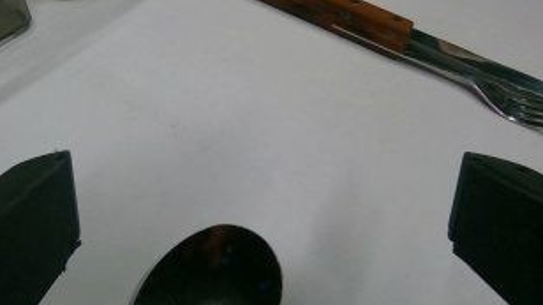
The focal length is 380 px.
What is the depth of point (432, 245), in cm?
14.5
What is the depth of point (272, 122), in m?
0.174
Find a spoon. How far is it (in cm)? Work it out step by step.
Pixel: (208, 293)
Endpoints: (140, 287), (281, 287)
Apparent span = 281 - 140 = 141 px
Physical span: about 4.2 cm
Depth = focal length * physical span / apparent span = 380 * 4.2 / 141 = 11.3 cm
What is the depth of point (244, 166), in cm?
15.8
